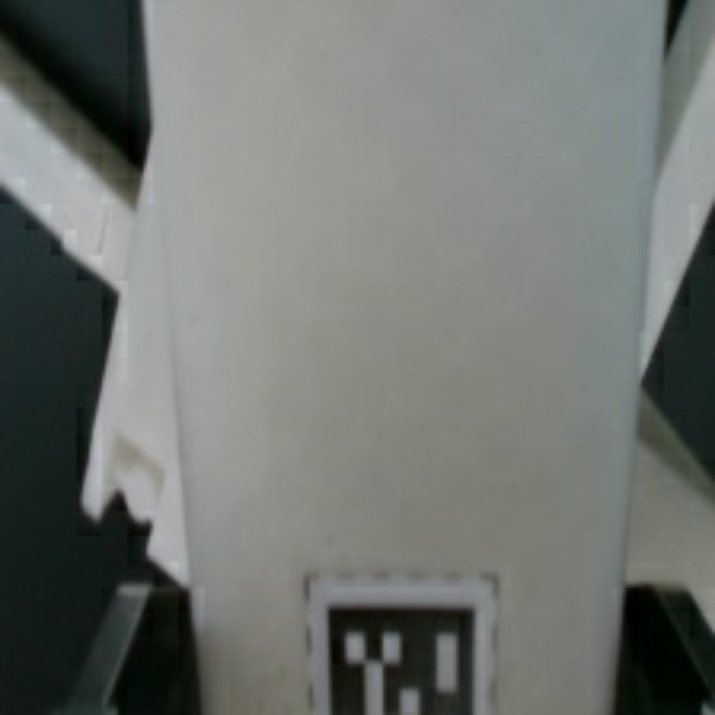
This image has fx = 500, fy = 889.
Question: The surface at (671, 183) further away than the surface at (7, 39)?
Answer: no

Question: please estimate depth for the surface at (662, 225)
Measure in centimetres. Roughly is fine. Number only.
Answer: 19

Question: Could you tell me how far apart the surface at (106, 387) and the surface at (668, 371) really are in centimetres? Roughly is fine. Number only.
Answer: 22

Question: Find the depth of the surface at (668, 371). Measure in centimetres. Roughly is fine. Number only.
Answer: 23

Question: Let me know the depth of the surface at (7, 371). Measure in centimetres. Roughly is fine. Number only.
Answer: 24

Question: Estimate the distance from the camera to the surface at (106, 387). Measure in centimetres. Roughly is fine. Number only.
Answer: 10

